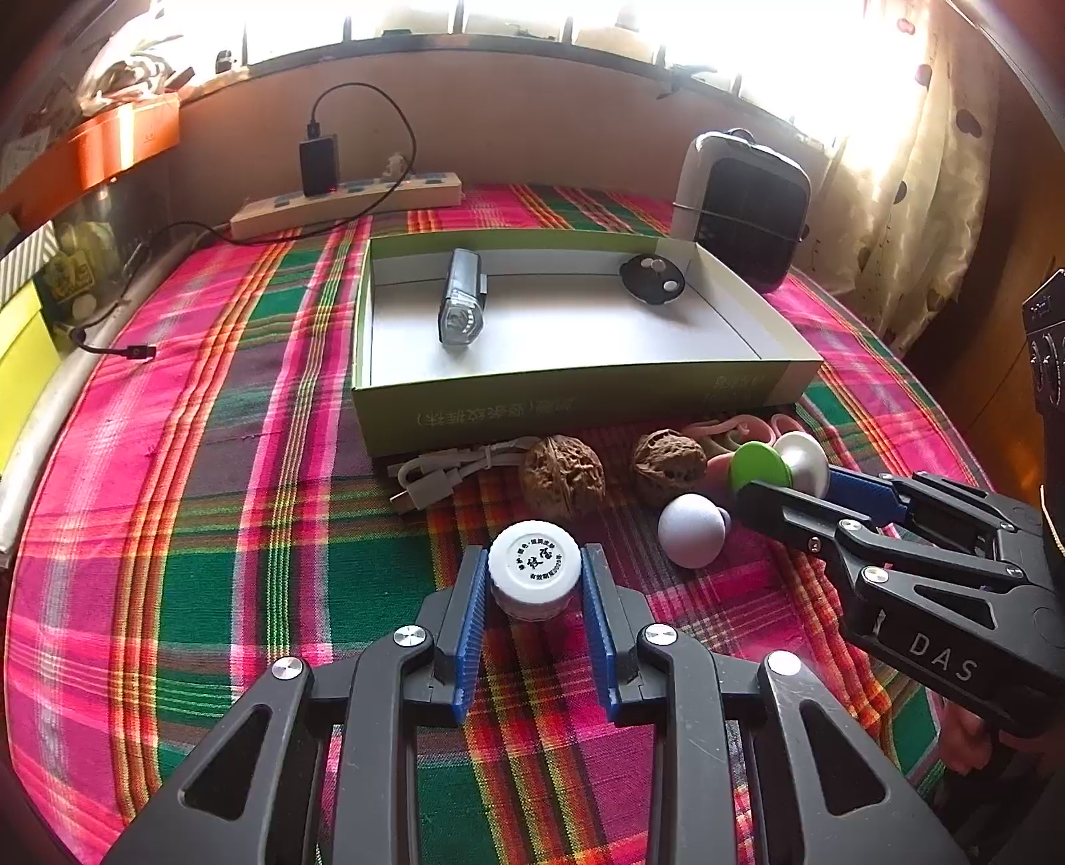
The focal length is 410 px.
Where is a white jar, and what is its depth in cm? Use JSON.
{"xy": [534, 577], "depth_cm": 10.9}
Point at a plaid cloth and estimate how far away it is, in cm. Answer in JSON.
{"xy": [200, 533], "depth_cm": 11.9}
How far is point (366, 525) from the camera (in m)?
0.135
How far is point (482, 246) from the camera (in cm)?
23.6
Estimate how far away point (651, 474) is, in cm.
13.8
